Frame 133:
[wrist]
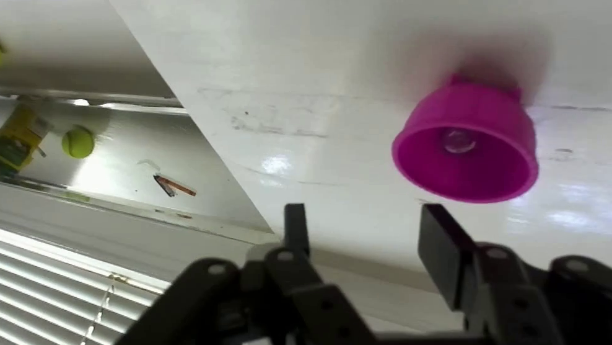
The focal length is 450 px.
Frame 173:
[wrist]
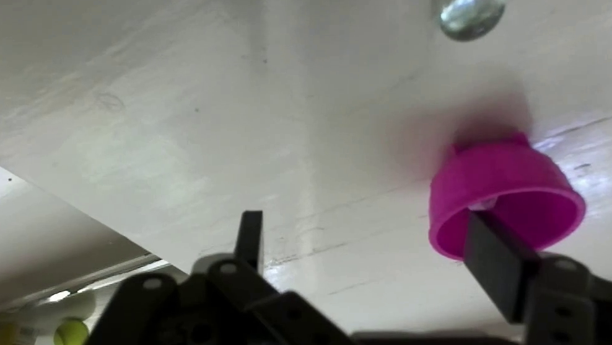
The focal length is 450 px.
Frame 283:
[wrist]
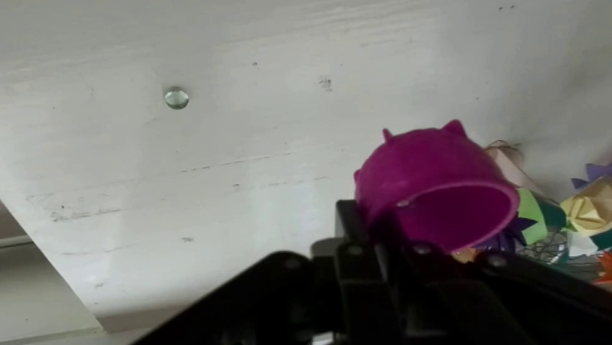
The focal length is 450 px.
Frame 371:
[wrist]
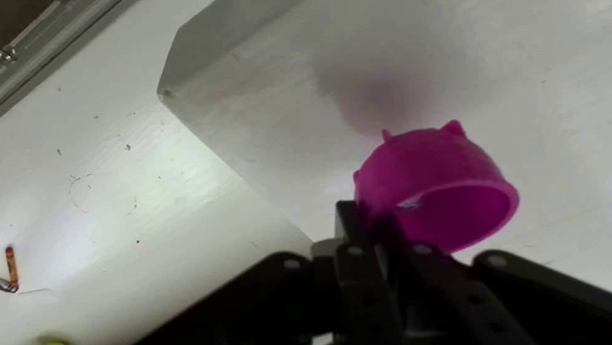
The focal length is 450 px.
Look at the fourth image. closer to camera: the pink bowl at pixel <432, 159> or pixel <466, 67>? The pink bowl at pixel <432, 159>.
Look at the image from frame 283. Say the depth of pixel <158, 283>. 53.7 cm.
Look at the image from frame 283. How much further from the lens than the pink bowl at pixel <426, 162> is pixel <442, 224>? 4.0 cm.
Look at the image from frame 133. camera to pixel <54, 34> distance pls 65.9 cm.
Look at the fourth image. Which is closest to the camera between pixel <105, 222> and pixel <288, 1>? Pixel <288, 1>.
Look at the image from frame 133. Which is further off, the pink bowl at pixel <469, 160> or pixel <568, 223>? Pixel <568, 223>.
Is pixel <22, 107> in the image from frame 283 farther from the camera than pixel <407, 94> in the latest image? Yep.
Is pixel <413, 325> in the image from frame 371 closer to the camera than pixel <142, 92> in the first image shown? Yep.
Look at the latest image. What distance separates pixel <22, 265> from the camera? 58.5 cm.
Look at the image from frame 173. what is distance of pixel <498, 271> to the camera 14.2 cm.
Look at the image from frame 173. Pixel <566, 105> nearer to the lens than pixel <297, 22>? Nope.
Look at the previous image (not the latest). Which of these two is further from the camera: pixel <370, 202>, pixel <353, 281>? Pixel <370, 202>.
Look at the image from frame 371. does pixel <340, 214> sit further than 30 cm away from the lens Nope.
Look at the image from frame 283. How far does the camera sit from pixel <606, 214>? 30.8 cm.
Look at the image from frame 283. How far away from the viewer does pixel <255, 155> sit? 42.5 cm.
